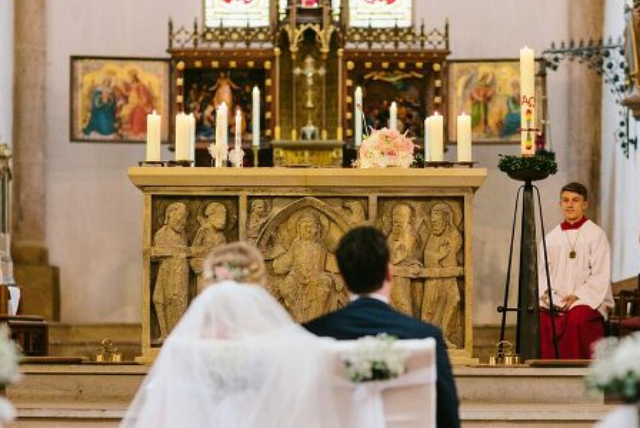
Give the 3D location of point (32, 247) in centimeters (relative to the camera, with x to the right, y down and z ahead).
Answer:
(-306, 36, 1923)

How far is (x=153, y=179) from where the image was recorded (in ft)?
35.4

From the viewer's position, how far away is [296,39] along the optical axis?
1753 centimetres

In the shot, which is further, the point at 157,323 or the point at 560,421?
the point at 157,323

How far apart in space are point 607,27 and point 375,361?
13.8 meters

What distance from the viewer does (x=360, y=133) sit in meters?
13.9

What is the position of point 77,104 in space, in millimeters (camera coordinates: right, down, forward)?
(-2585, -1166, 19313)

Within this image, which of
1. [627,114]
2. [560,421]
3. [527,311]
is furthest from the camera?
[627,114]

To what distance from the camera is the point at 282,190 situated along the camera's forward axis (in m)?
10.9

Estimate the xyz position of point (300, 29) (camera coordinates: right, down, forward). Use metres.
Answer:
(-0.19, -1.80, 17.54)

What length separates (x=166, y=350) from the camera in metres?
5.86

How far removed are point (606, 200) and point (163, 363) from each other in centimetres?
1336

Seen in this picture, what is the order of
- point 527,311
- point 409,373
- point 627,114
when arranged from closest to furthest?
point 409,373 < point 527,311 < point 627,114

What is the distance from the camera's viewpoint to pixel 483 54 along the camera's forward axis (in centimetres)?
1937

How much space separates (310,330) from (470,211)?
469 cm

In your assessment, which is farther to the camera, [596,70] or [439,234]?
[596,70]

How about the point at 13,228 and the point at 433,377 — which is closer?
the point at 433,377

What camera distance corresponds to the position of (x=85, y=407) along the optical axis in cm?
888

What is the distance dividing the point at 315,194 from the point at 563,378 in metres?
2.12

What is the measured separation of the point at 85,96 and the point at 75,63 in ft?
1.19

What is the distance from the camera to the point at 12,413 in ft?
15.8

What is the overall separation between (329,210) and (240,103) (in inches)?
284

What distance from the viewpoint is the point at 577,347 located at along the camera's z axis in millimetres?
11836
